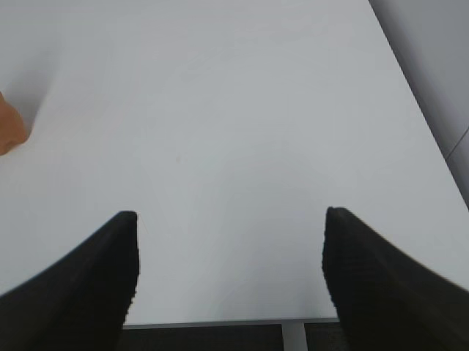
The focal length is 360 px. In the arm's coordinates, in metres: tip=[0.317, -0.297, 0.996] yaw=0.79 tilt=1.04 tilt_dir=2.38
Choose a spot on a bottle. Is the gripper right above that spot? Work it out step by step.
Bottle: at (9, 127)
Going straight down, the gripper lands at: (235, 349)
Error right in the image: about -0.258 m
Error up in the image: about 0.230 m
Image right, in the arm's axes = (cos(yaw), sin(yaw)) = (cos(0.79), sin(0.79)) = (0.704, 0.710)
Image up, in the arm's axes = (-sin(yaw), cos(yaw)) = (-0.710, 0.704)
Move = error right * image right + error up * image up = -0.258 * (0.704, 0.710) + 0.230 * (-0.710, 0.704) = (-0.345, -0.021) m
Goal = tip + move = (0.317, -0.297) + (-0.345, -0.021) = (-0.028, -0.318) m
Length of the move = sqrt((-0.345)^2 + (-0.021)^2) = 0.346 m
Lined up (within 0.02 m)? 0.346 >= 0.02, so no
